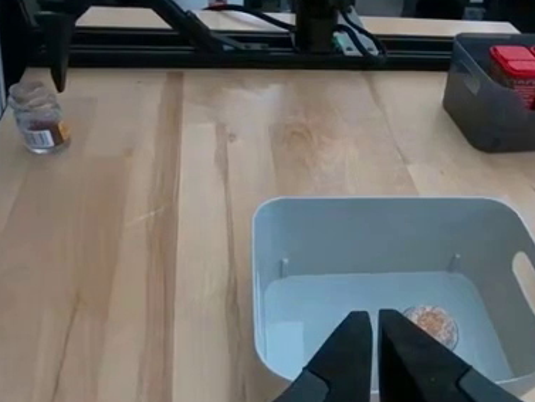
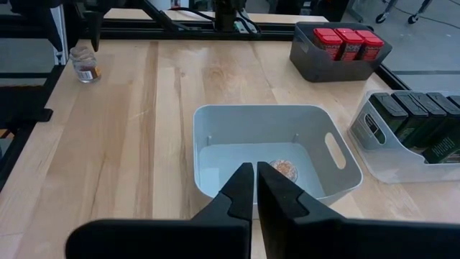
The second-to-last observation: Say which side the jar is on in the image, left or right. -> left
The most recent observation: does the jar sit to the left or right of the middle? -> left
